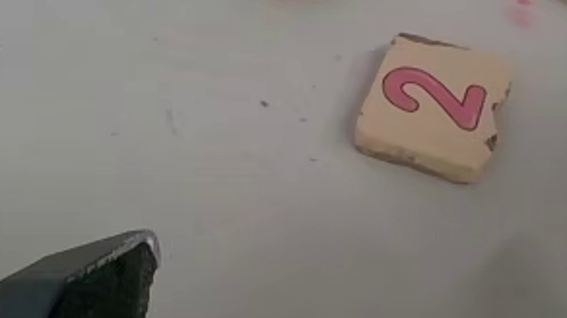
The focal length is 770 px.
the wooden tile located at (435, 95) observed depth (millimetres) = 157
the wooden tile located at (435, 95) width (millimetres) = 26
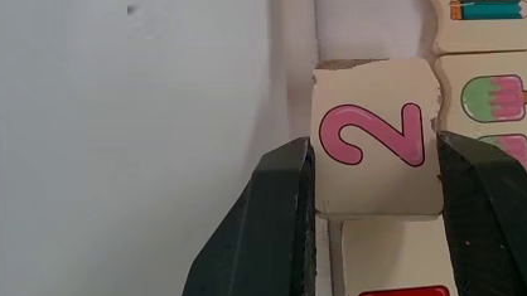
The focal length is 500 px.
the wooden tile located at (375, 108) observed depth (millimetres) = 100
